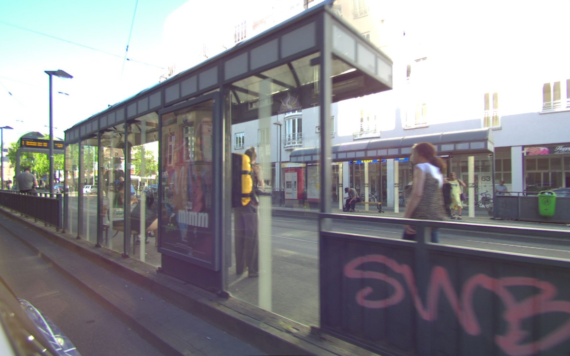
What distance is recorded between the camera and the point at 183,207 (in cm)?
1857

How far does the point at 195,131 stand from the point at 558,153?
2110 cm

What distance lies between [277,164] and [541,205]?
33.9 feet

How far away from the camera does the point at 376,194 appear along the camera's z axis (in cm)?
2360

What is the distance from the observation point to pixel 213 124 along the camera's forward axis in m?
3.24

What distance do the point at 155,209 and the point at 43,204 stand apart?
6.10 m

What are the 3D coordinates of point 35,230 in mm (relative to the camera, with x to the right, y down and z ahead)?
(-7135, 1517, 8615)

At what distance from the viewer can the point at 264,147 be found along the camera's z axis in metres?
2.76

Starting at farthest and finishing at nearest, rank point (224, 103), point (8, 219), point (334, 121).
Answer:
point (8, 219)
point (224, 103)
point (334, 121)

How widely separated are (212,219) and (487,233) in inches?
376

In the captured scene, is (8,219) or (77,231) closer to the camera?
(77,231)

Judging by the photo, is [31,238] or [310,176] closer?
[310,176]

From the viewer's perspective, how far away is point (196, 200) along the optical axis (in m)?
20.8

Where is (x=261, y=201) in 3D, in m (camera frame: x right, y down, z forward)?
(-0.25, 0.30, 3.75)

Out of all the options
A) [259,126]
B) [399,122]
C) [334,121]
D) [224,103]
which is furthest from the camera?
[399,122]

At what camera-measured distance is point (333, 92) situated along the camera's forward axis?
2.28 metres

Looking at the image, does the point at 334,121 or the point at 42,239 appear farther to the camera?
the point at 42,239

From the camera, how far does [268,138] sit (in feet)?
8.93

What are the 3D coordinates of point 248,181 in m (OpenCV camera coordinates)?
(-0.38, 0.05, 3.57)

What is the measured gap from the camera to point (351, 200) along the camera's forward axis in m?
12.8

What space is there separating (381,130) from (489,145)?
1131 cm

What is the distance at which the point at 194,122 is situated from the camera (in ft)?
11.3

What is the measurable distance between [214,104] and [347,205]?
34.5 ft
